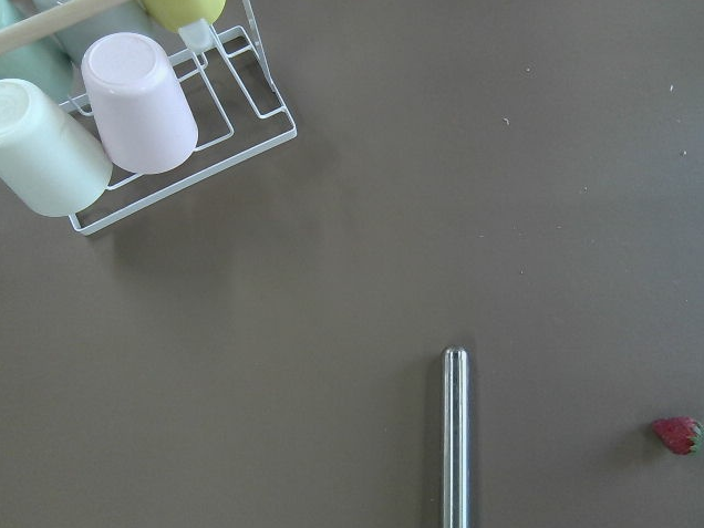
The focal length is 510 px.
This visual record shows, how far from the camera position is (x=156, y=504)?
1.419ft

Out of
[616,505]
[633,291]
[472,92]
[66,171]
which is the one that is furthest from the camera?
[472,92]

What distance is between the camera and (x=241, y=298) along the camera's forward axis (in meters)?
0.473

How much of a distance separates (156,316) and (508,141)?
0.375 metres

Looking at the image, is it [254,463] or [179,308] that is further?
[179,308]

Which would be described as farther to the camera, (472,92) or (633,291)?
(472,92)

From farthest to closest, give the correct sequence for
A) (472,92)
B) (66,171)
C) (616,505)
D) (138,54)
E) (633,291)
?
(472,92)
(633,291)
(616,505)
(66,171)
(138,54)

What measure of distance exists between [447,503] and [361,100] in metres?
0.381

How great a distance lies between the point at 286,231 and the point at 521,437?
28.0 centimetres

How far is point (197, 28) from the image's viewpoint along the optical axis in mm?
381

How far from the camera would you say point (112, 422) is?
17.61 inches

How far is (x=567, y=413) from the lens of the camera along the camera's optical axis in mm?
451

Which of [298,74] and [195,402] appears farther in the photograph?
[298,74]

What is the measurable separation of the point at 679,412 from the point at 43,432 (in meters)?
0.557

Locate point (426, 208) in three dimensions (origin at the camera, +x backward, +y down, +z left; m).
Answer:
(-0.493, -0.053, -0.071)

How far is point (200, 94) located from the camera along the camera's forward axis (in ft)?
1.698

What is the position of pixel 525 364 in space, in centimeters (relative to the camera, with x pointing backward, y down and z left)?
(-46.0, 9.0, -15.5)

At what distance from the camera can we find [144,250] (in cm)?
48.3

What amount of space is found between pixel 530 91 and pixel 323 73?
0.689 ft

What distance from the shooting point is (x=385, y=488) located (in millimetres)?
436

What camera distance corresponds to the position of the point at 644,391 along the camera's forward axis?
0.456 metres

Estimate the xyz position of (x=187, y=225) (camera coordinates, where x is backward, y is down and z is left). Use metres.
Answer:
(-0.489, -0.037, 0.156)

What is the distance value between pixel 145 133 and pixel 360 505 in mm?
343
